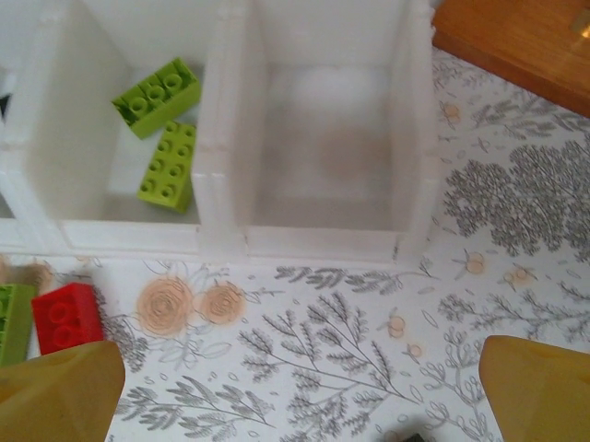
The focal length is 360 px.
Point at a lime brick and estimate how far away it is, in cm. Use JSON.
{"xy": [169, 92], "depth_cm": 27.8}
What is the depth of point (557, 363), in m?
0.074
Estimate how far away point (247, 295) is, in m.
0.252
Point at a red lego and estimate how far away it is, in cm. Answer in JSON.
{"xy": [66, 317], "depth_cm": 23.8}
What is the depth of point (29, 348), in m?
0.254
